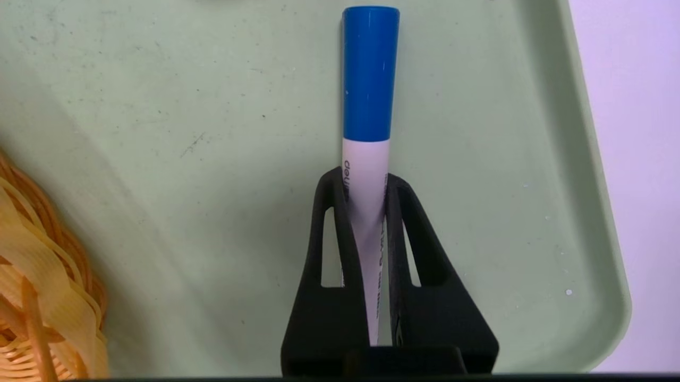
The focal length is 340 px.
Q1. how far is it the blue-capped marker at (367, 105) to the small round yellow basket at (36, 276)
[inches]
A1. 4.7

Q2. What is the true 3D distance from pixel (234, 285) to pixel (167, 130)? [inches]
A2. 2.6

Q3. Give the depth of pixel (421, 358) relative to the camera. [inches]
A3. 3.0

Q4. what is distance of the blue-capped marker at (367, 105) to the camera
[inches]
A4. 5.0

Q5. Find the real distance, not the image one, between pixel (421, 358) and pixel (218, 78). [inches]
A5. 4.1

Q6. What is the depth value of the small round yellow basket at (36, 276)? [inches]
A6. 4.0

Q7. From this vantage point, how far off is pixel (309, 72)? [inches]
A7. 4.5

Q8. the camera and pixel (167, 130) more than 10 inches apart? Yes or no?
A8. No

